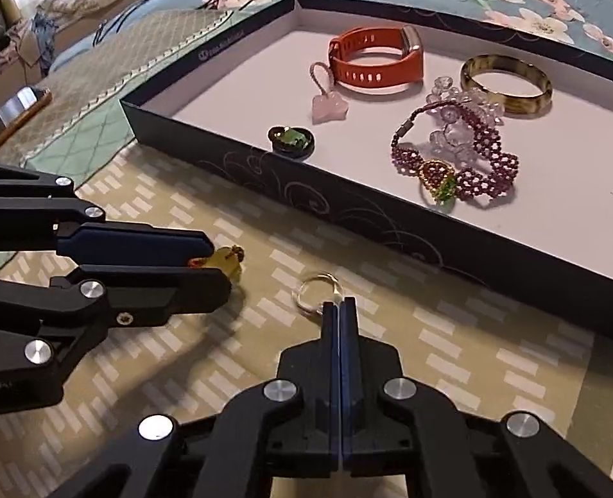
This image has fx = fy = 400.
[request] depth of the point at (407, 84)
Options: 12.2 centimetres | 22.8 centimetres
[reply] 22.8 centimetres
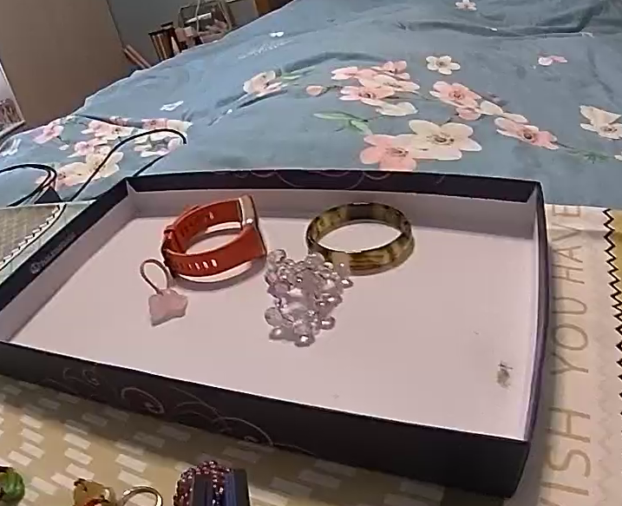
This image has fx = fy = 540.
[request] depth of the point at (417, 323)
Options: 11.9 centimetres | 52.7 centimetres | 5.6 centimetres | 25.0 centimetres
[reply] 25.0 centimetres
